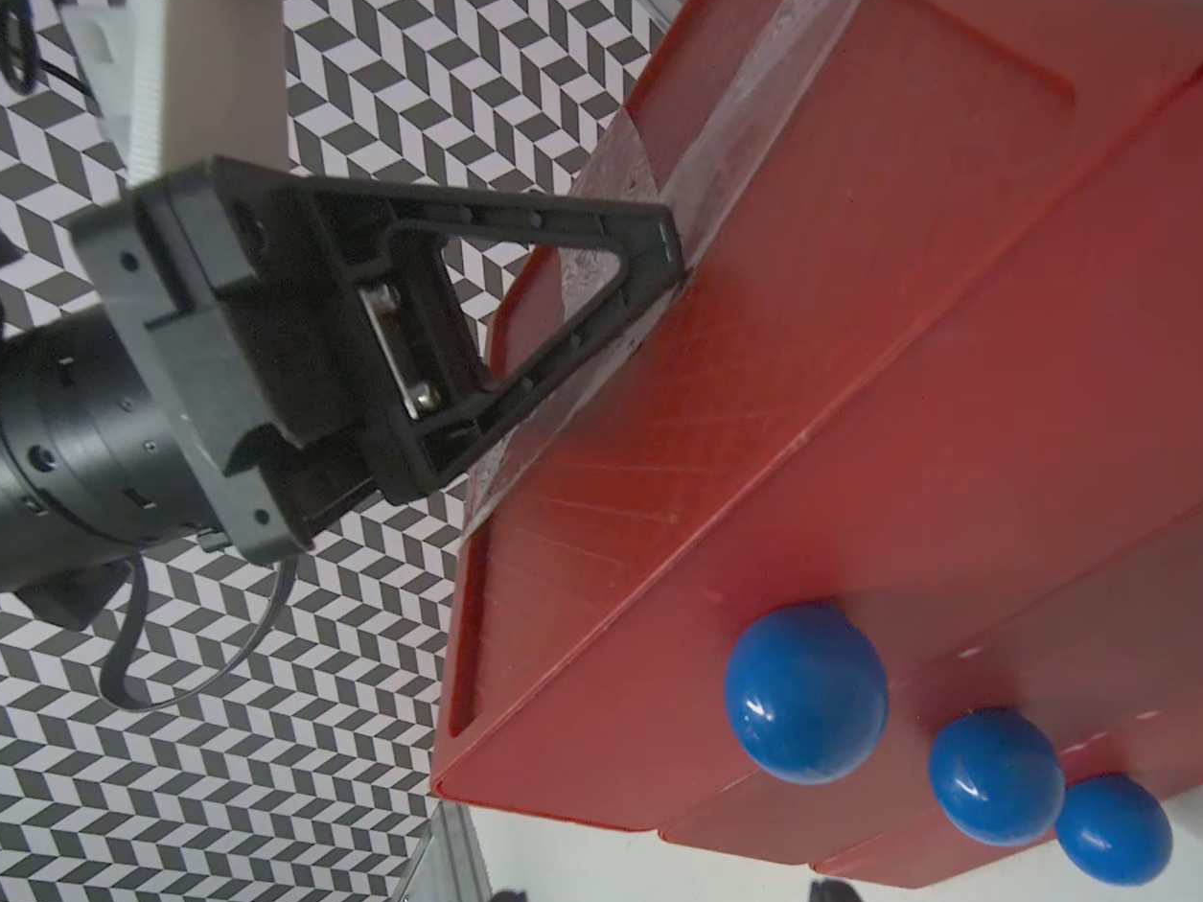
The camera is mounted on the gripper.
* **the top knob seen at (803,694) est. width:** 1 inch
* **camera depth of the top knob seen at (803,694):** 4 inches
